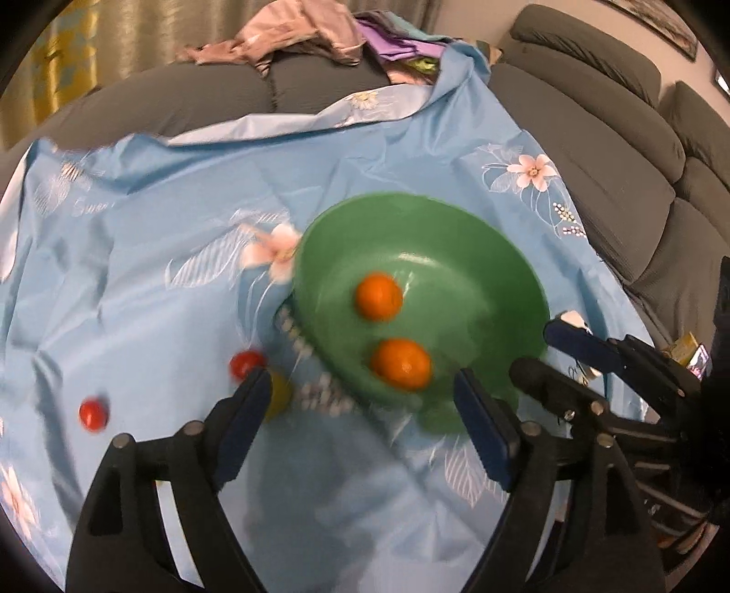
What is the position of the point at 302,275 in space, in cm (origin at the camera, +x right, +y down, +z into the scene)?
(-4.3, -1.5, 18.5)

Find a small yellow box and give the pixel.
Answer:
(685, 351)

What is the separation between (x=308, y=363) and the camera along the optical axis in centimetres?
19.1

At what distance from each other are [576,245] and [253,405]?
1.829ft

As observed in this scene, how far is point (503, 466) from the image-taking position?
6.3 cm

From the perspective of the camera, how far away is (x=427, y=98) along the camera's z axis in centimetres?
47.6

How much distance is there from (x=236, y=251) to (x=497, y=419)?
25.3 cm

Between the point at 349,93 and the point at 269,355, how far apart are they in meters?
0.534

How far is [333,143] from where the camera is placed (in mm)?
461

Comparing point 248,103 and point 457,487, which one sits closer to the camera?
point 457,487

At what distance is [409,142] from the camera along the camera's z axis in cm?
50.6

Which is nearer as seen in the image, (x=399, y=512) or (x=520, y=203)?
(x=399, y=512)

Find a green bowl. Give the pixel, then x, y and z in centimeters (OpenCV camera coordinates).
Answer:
(434,237), at (7.3, -6.6, 29.3)

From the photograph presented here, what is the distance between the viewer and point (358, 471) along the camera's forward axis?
0.155 meters

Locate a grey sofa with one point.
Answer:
(615, 159)

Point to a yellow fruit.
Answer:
(278, 392)

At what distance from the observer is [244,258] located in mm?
240

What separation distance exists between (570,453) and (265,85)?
619 mm

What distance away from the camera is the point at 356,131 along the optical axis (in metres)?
0.481

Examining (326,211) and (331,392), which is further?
(326,211)

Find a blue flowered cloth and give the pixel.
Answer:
(159, 227)

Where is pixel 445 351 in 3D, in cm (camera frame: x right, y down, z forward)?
(7.3, 4.9, 24.8)
